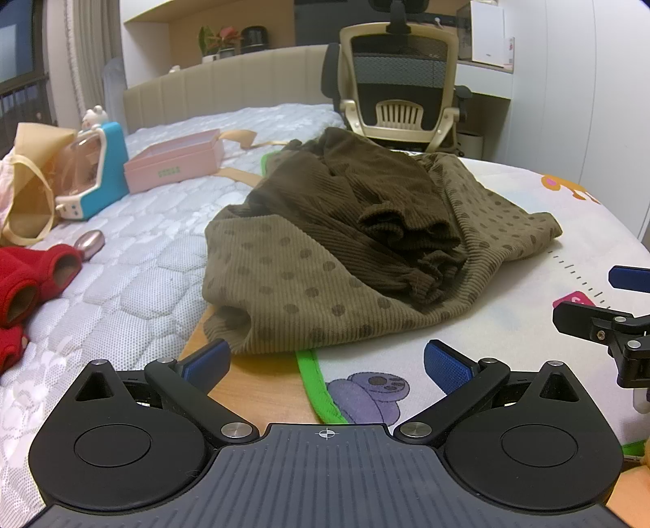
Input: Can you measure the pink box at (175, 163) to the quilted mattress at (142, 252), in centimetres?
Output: Around 27.3 centimetres.
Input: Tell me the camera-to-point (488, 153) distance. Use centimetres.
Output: Depth: 166.6 centimetres.
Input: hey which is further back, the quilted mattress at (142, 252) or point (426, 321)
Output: The quilted mattress at (142, 252) is farther.
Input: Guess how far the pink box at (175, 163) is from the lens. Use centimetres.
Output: 51.5 centimetres or so.
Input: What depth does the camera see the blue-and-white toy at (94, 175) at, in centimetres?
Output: 45.7 centimetres.
